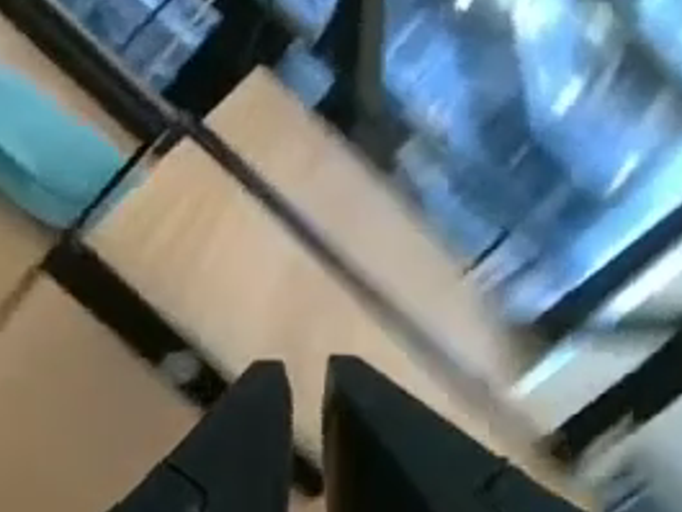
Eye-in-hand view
1. Give me the range from the camera to the spot at pixel 449,479. Answer in cm. Return JSON.
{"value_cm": 7}
2. The spot at pixel 117,63 vs the spot at pixel 261,86, which is nearer the lens? Return JSON.
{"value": "spot at pixel 261,86"}
3. Between the spot at pixel 184,3 and the spot at pixel 371,57, what's the distance (cm)? Return JSON.
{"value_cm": 40}
4. What's the camera's distance to the spot at pixel 34,294 (cm)? Return JSON.
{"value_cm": 17}
5. Let me know the depth of the spot at pixel 371,57. Answer in cm. Return JSON.
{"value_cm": 79}
6. Looking at this photo, what's the depth of the spot at pixel 214,88 (cm)? Return JSON.
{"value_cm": 111}
7. Looking at this photo, what's the depth of the spot at pixel 184,3 (cm)? Return JSON.
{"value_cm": 108}
